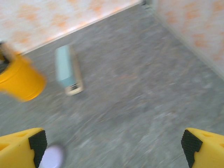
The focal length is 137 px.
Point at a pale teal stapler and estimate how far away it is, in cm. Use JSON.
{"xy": [68, 71], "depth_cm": 32.0}
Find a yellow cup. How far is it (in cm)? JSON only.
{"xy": [19, 82], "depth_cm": 31.9}
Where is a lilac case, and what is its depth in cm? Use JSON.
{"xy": [53, 157], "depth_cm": 27.5}
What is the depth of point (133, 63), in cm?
38.2
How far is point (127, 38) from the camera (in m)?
0.433
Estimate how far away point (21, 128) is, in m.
0.340
